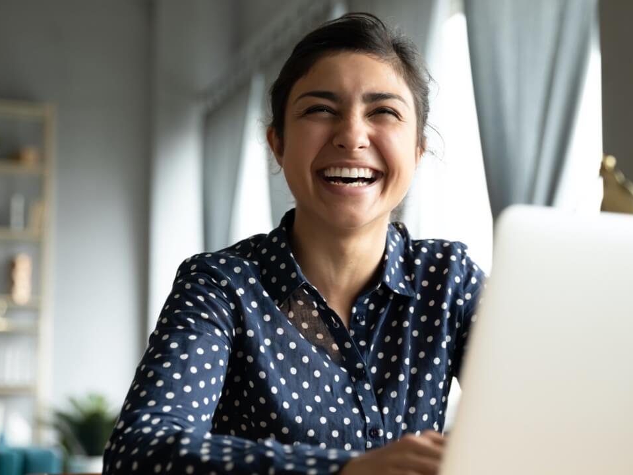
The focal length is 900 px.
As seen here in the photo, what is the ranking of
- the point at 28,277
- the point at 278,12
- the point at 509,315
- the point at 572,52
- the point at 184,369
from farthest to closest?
the point at 28,277
the point at 278,12
the point at 572,52
the point at 184,369
the point at 509,315

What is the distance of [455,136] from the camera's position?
345 cm

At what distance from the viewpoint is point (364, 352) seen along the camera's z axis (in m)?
1.28

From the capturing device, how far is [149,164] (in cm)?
701

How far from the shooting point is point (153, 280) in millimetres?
6676

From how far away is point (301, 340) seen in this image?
124 cm

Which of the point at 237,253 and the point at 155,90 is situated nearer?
the point at 237,253

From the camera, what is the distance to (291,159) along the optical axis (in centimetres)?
133

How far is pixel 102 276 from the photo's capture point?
6754 millimetres

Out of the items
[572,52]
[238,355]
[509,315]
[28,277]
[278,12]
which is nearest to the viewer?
[509,315]

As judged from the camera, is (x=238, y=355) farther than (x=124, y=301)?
No

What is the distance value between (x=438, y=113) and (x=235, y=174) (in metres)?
2.57

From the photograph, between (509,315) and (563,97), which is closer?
(509,315)

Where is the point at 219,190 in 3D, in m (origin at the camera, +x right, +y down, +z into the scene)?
(-0.65, -0.31, 6.11)

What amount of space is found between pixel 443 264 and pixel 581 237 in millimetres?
843

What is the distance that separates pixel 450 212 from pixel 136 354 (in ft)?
12.9

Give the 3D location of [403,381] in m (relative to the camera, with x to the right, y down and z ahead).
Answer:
(0.12, 0.20, 1.25)

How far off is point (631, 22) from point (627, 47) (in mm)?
58

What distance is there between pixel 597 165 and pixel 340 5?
211cm

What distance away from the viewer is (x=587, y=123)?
2.75 metres

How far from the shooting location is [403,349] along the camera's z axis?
1269 mm

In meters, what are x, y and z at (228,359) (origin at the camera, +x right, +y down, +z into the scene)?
(-0.12, 0.16, 1.22)

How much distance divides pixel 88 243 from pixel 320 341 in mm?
5746
